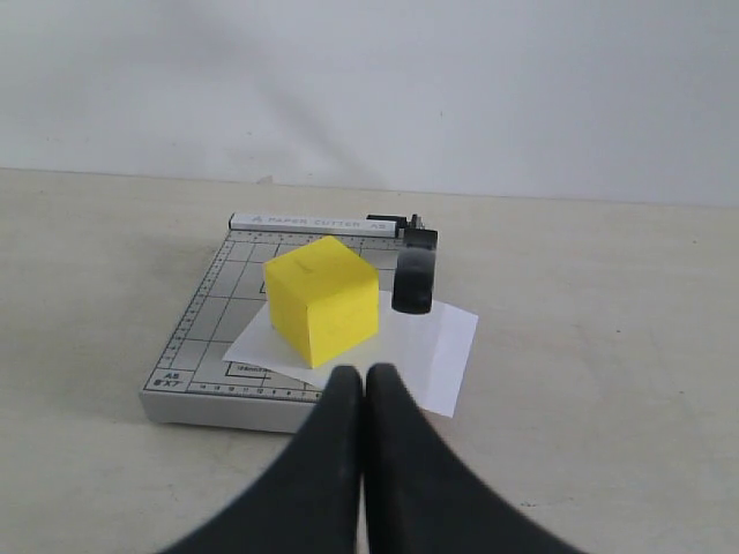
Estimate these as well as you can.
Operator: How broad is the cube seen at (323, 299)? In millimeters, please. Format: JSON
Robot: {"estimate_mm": 94}
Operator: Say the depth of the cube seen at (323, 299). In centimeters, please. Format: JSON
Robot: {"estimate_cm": 39.1}
